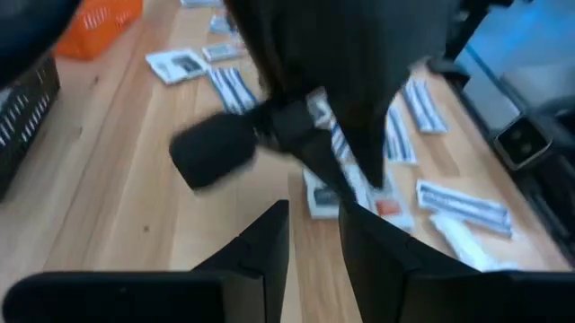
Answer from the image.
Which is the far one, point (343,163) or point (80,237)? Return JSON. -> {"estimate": "point (343,163)"}
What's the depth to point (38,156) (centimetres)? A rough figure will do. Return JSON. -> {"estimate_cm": 23}
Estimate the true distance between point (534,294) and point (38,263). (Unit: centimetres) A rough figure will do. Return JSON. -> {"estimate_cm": 25}
